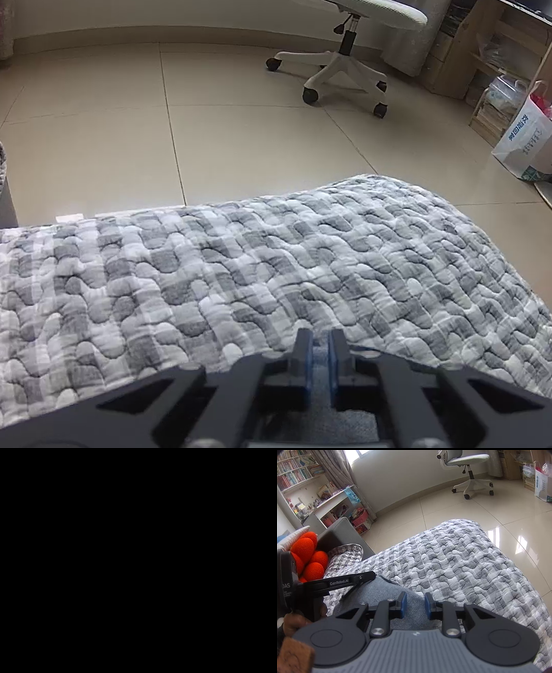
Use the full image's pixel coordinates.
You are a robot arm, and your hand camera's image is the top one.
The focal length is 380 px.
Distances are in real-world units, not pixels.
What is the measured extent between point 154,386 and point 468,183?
4.489 ft

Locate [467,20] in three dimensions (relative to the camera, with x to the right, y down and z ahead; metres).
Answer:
(0.983, -1.119, 1.641)

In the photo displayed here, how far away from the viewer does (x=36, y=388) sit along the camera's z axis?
14.7 cm

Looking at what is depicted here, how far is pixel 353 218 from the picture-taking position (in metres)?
0.300

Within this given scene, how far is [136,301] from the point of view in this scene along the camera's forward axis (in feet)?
0.671

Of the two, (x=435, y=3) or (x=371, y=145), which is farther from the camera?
(x=435, y=3)

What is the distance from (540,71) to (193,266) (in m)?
1.753

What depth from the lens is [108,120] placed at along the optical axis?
1.076m

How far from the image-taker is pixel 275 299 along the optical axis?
0.731 ft

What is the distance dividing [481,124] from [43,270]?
190.3cm

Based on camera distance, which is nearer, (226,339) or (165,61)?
(226,339)

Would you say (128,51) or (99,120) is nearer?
(99,120)

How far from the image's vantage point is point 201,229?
10.46 inches

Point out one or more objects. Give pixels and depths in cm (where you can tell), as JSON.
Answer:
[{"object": "cover", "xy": [247, 258], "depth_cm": 24.7}, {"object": "tiled floor", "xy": [231, 120], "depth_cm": 119.4}, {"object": "garment", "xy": [323, 420]}, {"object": "paper bag", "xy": [532, 141], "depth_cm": 128.9}, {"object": "desk", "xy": [537, 19], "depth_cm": 122.7}]

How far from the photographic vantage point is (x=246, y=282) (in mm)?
231

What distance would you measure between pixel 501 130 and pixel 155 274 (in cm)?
178.0

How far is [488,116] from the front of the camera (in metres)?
1.592

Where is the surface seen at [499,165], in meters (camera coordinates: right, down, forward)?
(0.963, -0.271, 1.440)
